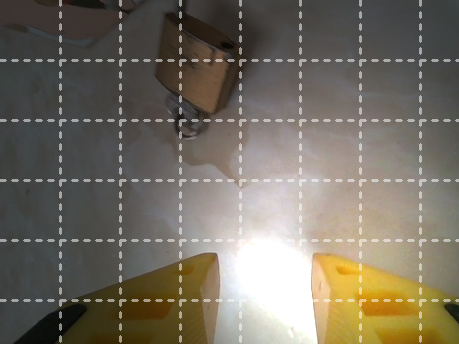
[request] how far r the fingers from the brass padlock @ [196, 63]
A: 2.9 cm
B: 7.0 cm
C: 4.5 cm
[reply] B: 7.0 cm
